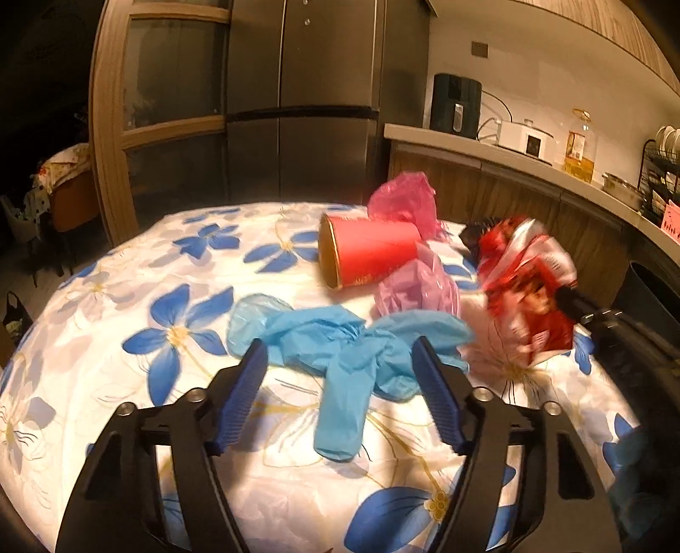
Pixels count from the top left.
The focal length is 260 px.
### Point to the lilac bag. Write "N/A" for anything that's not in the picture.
(417, 289)

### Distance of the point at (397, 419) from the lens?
13.4 cm

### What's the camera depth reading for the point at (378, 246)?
21.2 cm

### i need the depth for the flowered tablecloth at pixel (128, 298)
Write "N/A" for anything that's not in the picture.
18.3 cm

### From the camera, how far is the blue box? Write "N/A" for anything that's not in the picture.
N/A

